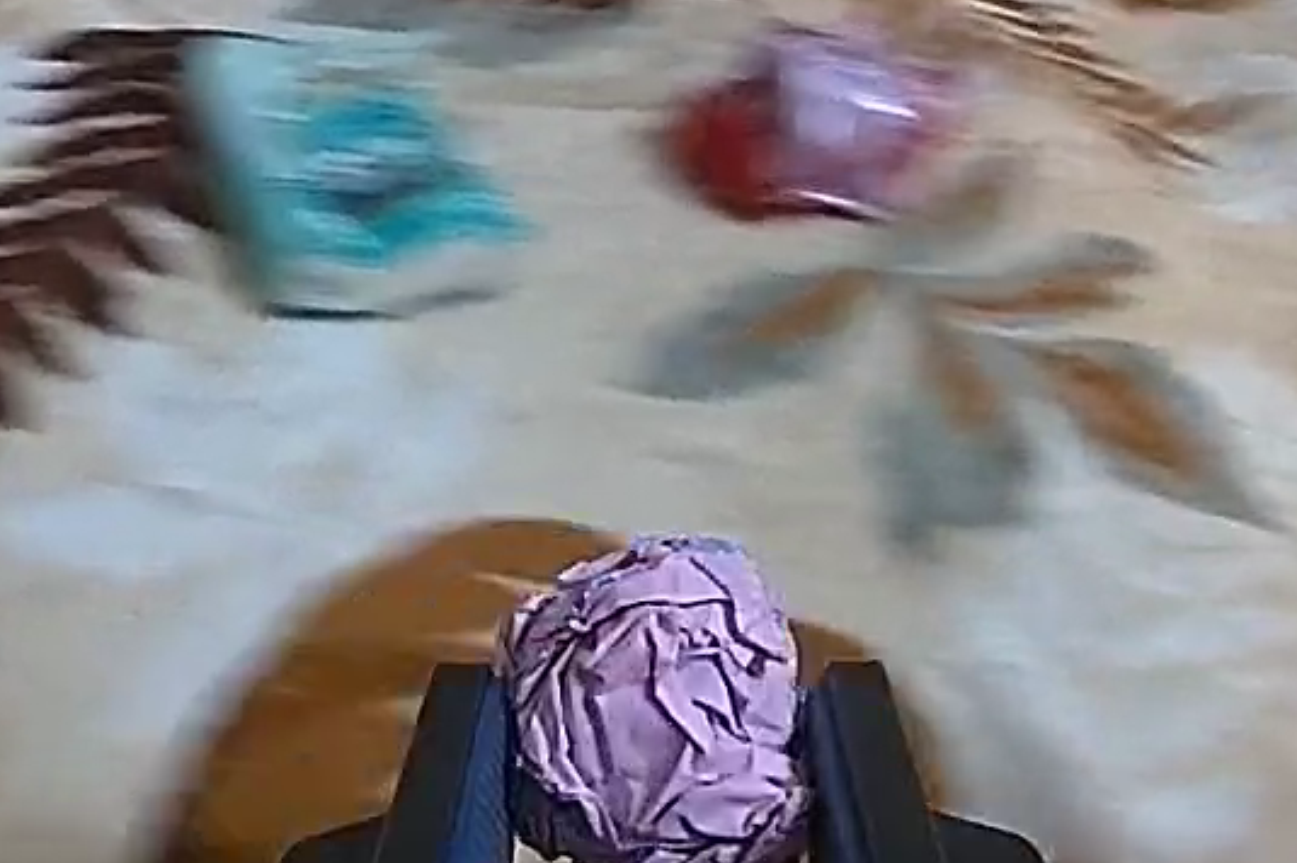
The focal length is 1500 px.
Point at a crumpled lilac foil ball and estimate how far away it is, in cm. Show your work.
Pixel: (663, 762)
Edge pixels: (510, 733), (798, 733)
Apparent size = 798 - 510 = 288 px
True size: about 2.2 cm
Distance from the camera = focal length * true size / apparent size = 1500 * 2.2 / 288 = 11.5 cm
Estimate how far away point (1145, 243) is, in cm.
40.5
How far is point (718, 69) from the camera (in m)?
0.418
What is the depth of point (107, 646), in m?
0.216
